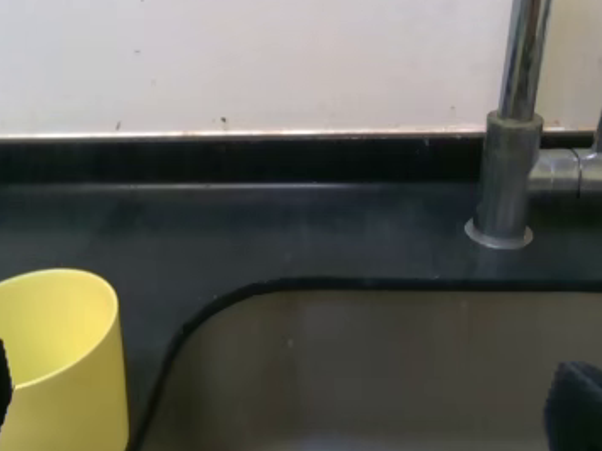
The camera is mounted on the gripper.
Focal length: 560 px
Moving straight along its axis, the tool tip reaches the level of the yellow cup at <44, 356> after 12.9 centimeters.
Lining my fingers up with the yellow cup at <44, 356> takes a sideways move of 11.8 centimeters left.
